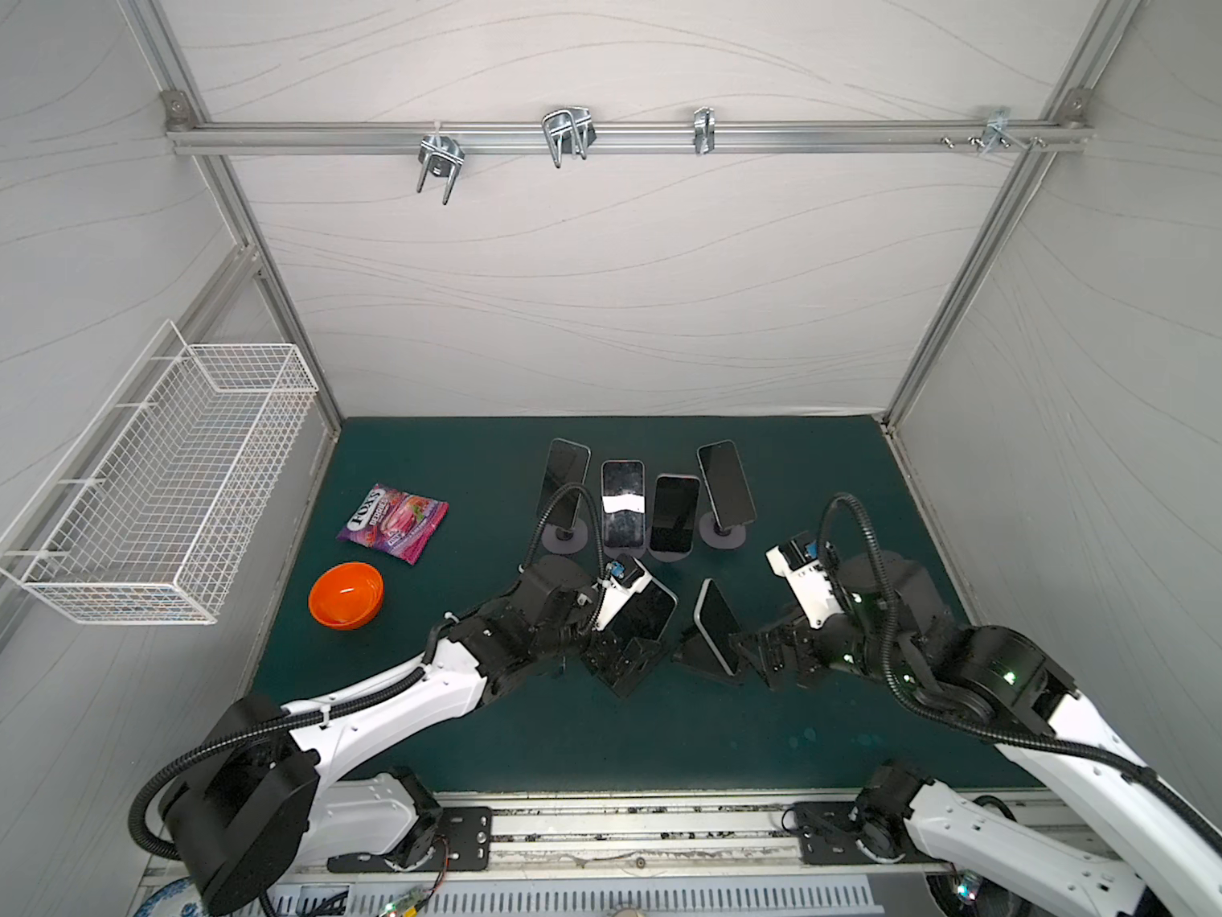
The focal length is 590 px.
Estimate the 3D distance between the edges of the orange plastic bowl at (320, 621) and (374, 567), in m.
0.11
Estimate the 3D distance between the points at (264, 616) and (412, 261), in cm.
65.7
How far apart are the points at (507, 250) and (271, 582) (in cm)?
71.1
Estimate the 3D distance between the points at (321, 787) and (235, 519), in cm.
34.0
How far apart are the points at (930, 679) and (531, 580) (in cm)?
37.6
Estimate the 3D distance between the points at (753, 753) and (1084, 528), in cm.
54.8
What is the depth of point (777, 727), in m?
0.85
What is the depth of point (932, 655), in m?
0.49
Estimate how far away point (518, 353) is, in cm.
115.5
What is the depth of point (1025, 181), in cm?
87.8
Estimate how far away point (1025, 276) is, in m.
0.92
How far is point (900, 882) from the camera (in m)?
0.73
